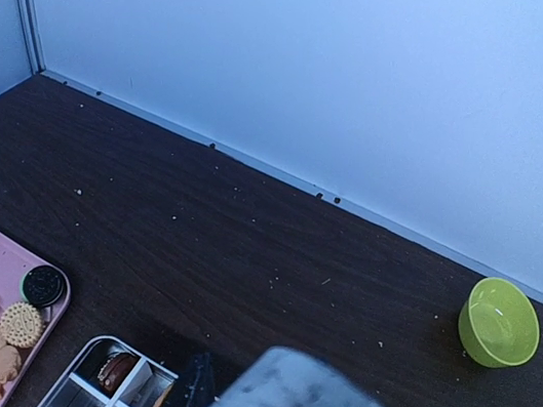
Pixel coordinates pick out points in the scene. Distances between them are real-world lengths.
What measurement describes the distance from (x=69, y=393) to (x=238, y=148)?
404 mm

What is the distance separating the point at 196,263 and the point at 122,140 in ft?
0.798

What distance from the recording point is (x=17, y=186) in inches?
15.59

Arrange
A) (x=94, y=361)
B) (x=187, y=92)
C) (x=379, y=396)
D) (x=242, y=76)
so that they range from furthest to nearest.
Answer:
(x=187, y=92) > (x=242, y=76) > (x=379, y=396) > (x=94, y=361)

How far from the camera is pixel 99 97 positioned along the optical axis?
1.841ft

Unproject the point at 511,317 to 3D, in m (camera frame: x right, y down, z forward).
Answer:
(0.307, 0.149, 0.358)

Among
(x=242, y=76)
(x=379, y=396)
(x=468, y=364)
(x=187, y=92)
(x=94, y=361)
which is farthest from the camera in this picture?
(x=187, y=92)

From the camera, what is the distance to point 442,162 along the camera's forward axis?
0.394 metres

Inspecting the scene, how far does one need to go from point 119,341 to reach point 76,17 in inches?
21.94

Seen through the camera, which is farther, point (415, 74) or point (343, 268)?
point (343, 268)

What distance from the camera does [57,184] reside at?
412 mm

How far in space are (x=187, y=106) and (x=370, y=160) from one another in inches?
11.37

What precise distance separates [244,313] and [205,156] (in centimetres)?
24.4

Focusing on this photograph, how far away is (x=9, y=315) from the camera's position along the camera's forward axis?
0.871 ft

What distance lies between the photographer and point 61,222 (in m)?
0.375

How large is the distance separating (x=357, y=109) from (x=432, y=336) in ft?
0.938

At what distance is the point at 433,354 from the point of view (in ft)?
1.125

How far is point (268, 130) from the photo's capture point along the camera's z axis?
48.3 centimetres

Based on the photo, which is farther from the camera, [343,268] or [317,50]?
[343,268]

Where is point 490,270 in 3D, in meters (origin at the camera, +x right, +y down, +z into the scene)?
(0.328, 0.103, 0.447)

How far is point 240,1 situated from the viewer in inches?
14.67

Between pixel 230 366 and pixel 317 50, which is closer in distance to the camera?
pixel 230 366

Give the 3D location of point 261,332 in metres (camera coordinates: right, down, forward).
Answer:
(-0.009, 0.131, 0.336)
